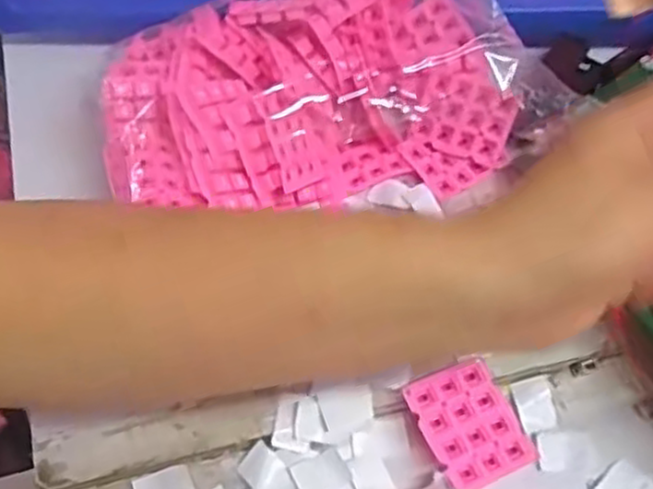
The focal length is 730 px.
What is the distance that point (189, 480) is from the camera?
385 mm

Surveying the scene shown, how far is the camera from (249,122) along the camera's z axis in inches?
16.61

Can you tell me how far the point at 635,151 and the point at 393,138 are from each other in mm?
231

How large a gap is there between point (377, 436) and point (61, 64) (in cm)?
35.3

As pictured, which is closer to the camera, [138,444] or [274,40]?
[138,444]

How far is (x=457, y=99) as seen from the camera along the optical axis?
47.6cm

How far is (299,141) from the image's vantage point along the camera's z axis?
1.472 ft

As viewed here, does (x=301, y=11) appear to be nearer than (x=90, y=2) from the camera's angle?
Yes

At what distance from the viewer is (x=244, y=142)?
415 mm

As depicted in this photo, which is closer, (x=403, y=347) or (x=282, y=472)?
(x=403, y=347)

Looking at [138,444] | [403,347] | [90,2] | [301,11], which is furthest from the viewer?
[90,2]

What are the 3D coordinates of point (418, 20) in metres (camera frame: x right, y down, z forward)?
(0.061, -0.150, 0.486)

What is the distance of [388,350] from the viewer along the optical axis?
0.904 ft

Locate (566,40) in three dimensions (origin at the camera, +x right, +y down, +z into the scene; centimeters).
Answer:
(17.0, -14.6, 52.8)

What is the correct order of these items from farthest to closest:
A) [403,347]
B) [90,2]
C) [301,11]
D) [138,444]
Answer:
[90,2], [301,11], [138,444], [403,347]

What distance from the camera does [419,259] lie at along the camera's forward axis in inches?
10.13

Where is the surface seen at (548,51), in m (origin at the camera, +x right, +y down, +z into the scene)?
(0.159, -0.140, 0.533)

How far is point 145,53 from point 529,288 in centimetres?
30.3

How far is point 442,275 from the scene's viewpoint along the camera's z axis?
0.846 feet

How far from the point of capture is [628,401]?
0.423m

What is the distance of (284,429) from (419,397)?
2.89 inches

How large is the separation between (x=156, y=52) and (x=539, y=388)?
309mm

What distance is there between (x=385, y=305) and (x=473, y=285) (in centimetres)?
3.2
